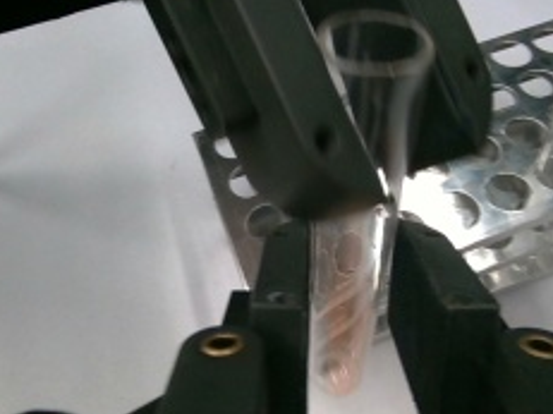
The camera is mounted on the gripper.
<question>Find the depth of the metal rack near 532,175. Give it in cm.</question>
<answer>Roughly 20.6cm from the viewpoint.</answer>
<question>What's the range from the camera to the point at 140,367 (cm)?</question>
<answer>Looks like 25.9cm.</answer>
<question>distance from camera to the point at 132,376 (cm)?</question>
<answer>The point at 132,376 sits about 25.6cm away.</answer>
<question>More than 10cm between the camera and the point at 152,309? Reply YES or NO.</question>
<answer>YES</answer>
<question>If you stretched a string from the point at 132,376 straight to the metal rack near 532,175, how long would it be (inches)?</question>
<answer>My estimate is 8.1in.</answer>
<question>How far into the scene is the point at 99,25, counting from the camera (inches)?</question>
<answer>The depth is 16.9in.</answer>
